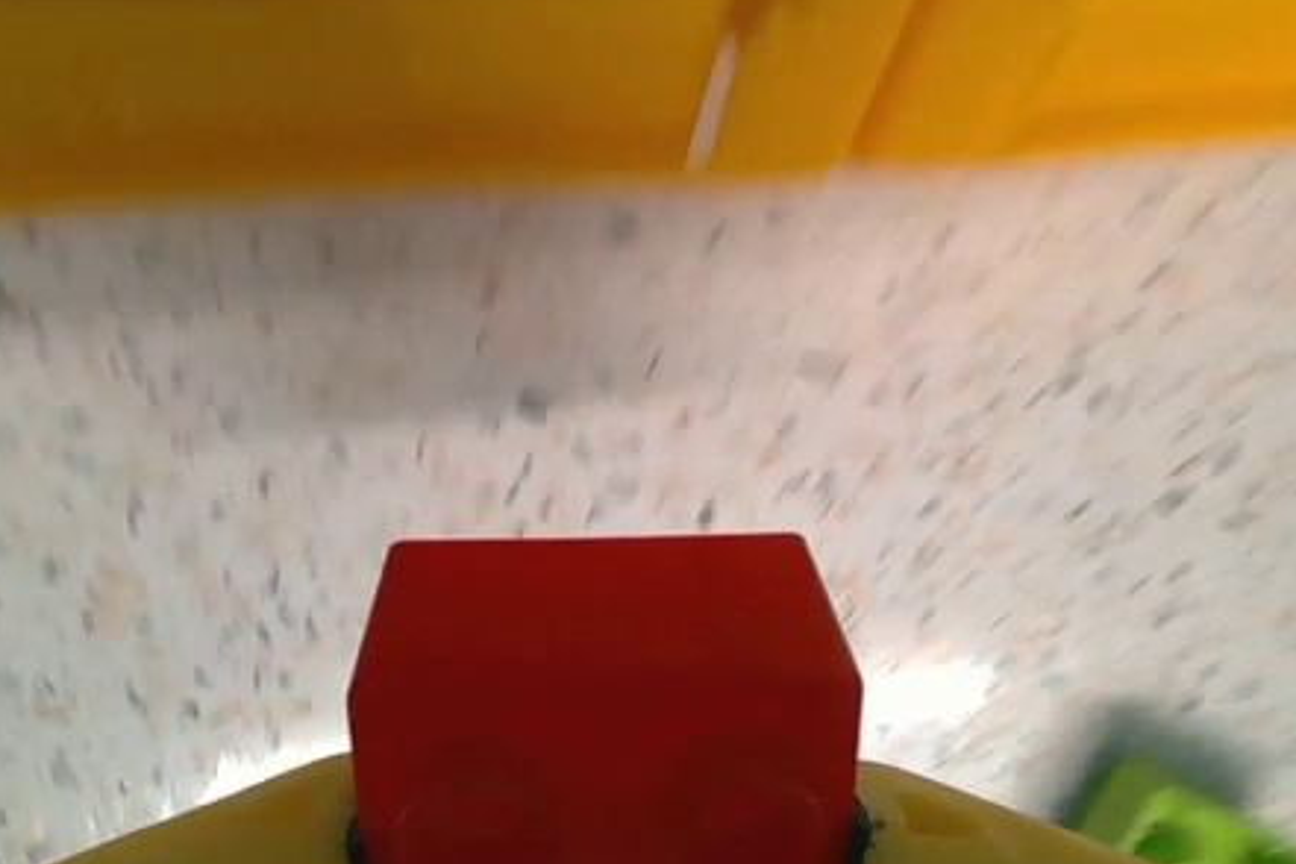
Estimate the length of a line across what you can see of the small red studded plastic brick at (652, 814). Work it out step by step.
Physical span ≈ 3.3 cm
Opposite edges: (359, 820), (852, 810)
Span in pixels = √((852 - 359)² + (820 - 810)²) = 493 px
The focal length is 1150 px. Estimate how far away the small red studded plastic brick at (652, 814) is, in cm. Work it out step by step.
Depth = focal length × physical span / span in pixels = 1150 × 3.3 / 493 = 7.7 cm
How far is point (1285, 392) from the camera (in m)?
0.170
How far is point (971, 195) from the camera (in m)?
0.157
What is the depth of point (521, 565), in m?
0.089
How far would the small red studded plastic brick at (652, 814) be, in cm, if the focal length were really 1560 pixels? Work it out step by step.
Depth = focal length × physical span / span in pixels = 1560 × 3.3 / 493 = 10.4 cm
